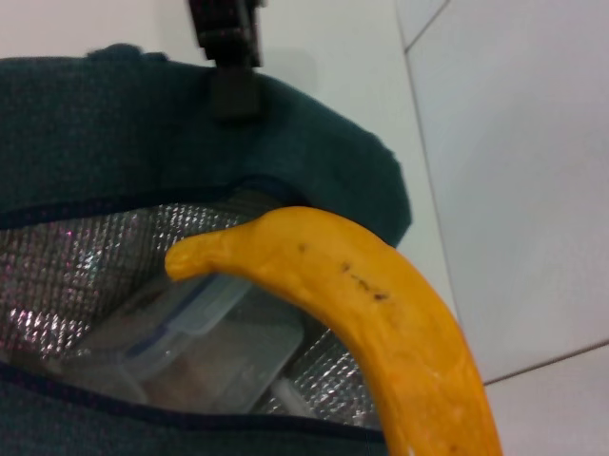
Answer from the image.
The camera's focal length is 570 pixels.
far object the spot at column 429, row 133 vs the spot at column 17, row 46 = The spot at column 429, row 133.
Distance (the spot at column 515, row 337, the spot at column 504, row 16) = 26 cm.
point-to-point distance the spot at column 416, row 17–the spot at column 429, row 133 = 12 cm.
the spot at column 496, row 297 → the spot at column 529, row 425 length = 10 cm.
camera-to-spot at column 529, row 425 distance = 44 cm.
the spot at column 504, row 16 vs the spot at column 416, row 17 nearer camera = The spot at column 504, row 16.
